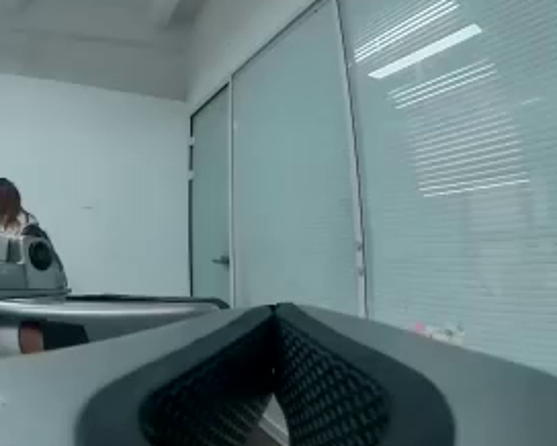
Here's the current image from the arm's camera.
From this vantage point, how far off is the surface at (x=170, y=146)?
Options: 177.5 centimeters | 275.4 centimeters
275.4 centimeters
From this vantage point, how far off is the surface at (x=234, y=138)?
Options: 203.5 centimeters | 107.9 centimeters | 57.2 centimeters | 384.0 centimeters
203.5 centimeters
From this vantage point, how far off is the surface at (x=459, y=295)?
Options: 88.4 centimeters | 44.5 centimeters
88.4 centimeters
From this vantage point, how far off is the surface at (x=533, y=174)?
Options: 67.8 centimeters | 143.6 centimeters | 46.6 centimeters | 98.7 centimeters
67.8 centimeters
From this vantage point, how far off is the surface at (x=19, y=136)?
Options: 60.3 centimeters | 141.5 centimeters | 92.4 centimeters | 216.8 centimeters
216.8 centimeters
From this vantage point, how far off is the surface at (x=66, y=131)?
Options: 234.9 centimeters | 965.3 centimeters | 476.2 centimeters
234.9 centimeters
